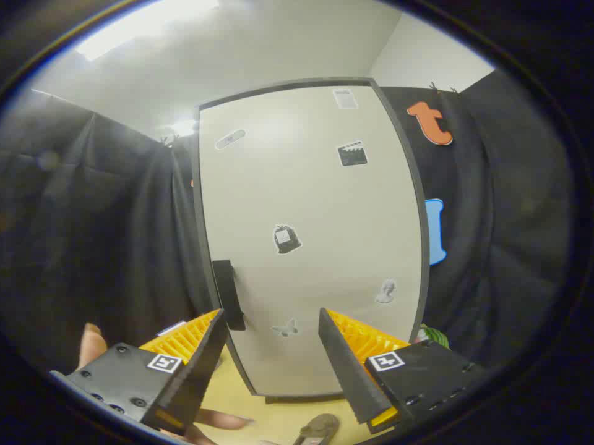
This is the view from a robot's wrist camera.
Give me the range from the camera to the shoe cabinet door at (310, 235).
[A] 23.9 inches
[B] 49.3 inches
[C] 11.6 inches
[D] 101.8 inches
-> C
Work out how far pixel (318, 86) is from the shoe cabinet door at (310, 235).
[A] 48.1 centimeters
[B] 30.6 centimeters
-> B
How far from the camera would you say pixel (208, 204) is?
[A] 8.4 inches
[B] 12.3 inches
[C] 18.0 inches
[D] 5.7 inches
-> B
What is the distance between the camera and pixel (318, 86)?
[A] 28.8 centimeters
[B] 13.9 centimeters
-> A
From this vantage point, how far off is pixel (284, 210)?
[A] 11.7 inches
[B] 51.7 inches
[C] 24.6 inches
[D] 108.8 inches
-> A
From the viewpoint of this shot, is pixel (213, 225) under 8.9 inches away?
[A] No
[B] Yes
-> A
